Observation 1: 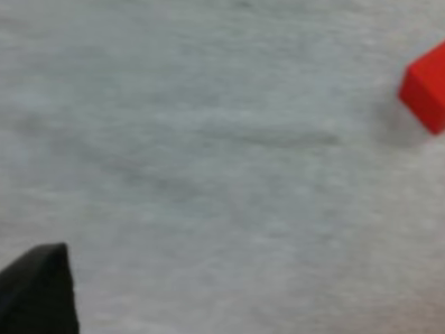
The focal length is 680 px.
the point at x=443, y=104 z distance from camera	411 mm.
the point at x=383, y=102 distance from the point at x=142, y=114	164 mm.
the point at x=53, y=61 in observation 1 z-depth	490 mm.
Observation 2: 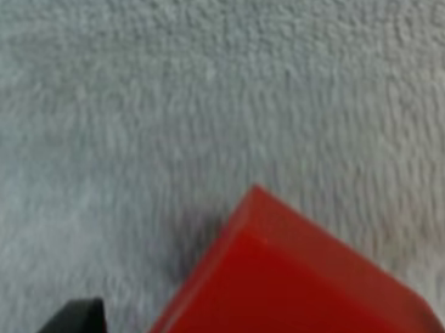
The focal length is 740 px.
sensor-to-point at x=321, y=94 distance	153 mm.
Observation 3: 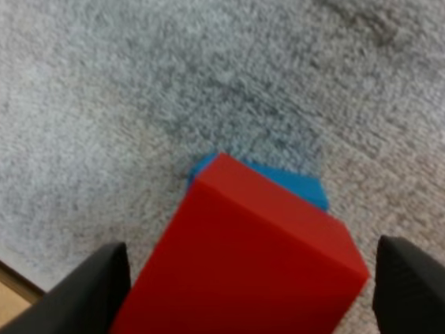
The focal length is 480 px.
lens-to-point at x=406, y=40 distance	154 mm.
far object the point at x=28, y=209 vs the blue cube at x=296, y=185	The point at x=28, y=209.
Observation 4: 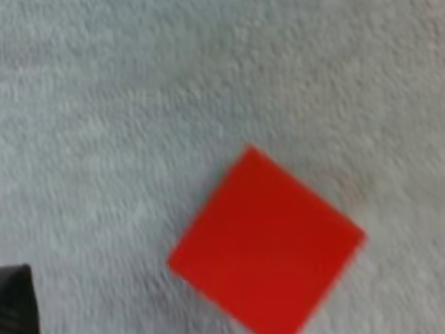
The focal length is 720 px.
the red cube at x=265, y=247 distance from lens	195 mm.
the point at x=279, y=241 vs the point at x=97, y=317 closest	The point at x=279, y=241.
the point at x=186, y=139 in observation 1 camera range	457 mm.
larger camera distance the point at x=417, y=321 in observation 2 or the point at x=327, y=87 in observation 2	The point at x=327, y=87 in observation 2.
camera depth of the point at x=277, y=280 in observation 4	194 mm.
